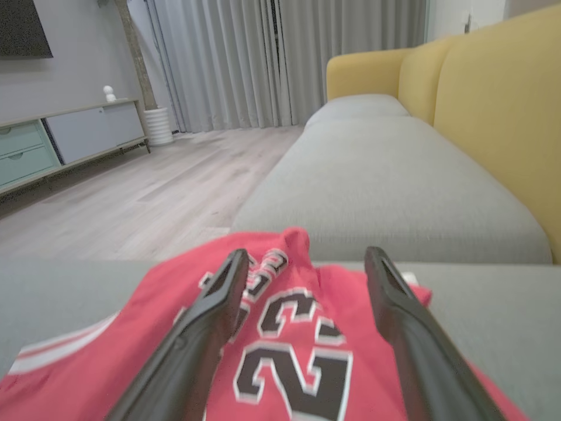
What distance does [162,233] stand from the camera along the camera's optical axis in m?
1.305

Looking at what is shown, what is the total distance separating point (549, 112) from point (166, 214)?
1.475 meters

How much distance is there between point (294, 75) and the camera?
330.8 centimetres

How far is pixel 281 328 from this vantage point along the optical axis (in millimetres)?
209

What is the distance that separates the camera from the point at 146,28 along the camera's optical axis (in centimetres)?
342.4

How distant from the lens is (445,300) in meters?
0.253

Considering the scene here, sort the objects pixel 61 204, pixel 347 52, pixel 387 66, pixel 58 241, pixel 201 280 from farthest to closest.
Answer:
pixel 347 52 → pixel 387 66 → pixel 61 204 → pixel 58 241 → pixel 201 280

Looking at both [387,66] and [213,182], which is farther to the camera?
[387,66]

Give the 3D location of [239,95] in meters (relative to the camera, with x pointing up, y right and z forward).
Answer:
(1.355, -0.471, 3.555)

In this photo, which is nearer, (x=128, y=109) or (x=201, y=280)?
(x=201, y=280)

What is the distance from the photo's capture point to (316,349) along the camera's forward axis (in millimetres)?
184

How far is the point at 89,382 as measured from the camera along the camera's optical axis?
18.4cm

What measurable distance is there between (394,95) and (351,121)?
1.358 m

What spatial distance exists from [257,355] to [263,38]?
361.1 centimetres

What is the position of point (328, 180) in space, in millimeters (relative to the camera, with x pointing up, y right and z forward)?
(63, 102, 609)

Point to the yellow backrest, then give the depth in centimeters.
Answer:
[540, 117], 49.3 centimeters

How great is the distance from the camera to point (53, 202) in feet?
6.245

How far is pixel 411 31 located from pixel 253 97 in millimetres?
1782
